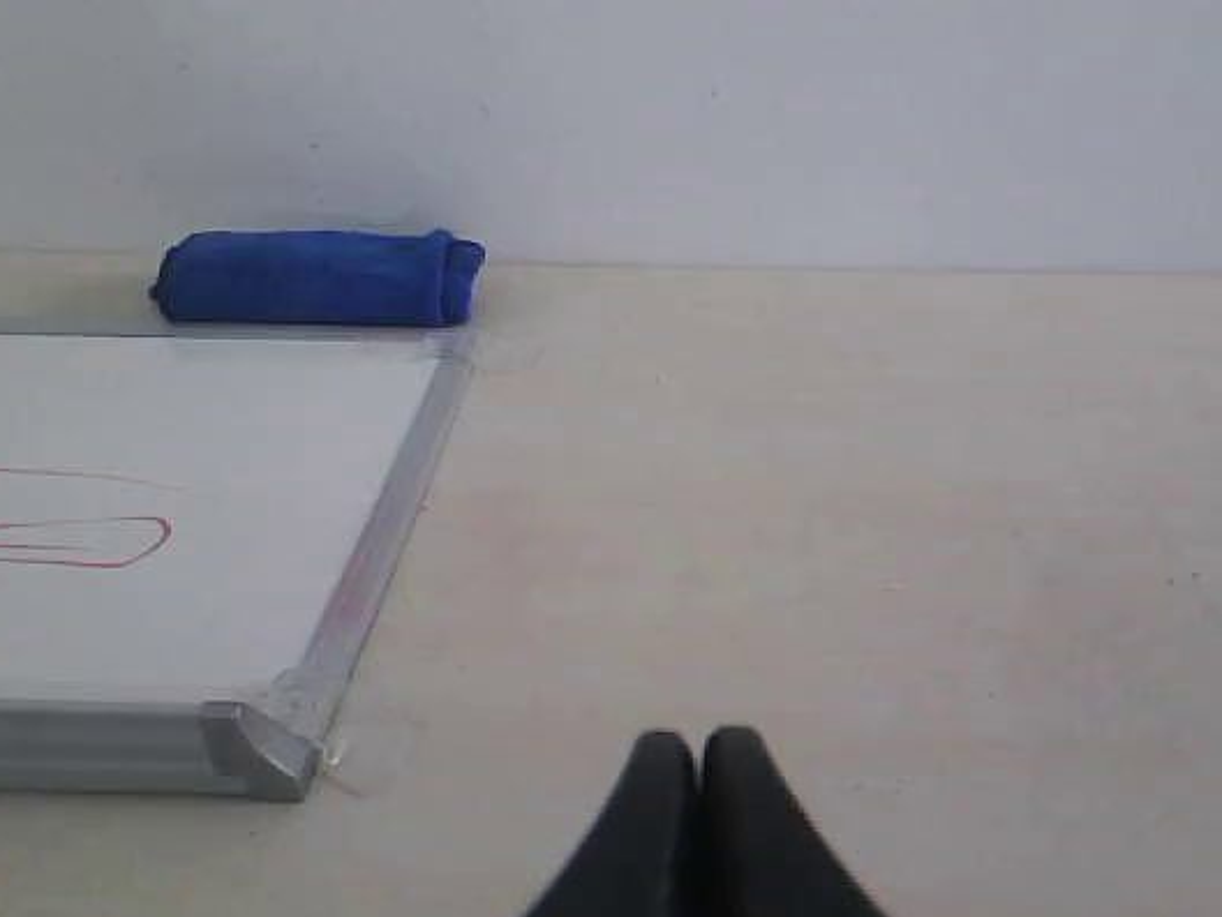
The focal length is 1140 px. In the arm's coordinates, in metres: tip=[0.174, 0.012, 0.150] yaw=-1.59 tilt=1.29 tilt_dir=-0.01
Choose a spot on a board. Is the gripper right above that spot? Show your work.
Board: pixel (183, 532)
Where the gripper would land: below the image
Error right in the image ≈ -0.201 m
Error up in the image ≈ 0.272 m
Image right, in the arm's axes = (cos(yaw), sin(yaw)) = (cos(-1.59), sin(-1.59)) = (-0.019, -1.000)
Image up, in the arm's axes = (-sin(yaw), cos(yaw)) = (1.000, -0.019)
Move = error right * image right + error up * image up = -0.201 * (-0.019, -1.000) + 0.272 * (1.000, -0.019) = (0.276, 0.196) m
New position = tip + move = (0.174, 0.012) + (0.276, 0.196) = (0.450, 0.208) m
Distance to move = sqrt(0.276^2 + 0.196^2) = 0.339 m
Lined up (within 0.02 m)? 0.339 >= 0.02, so no
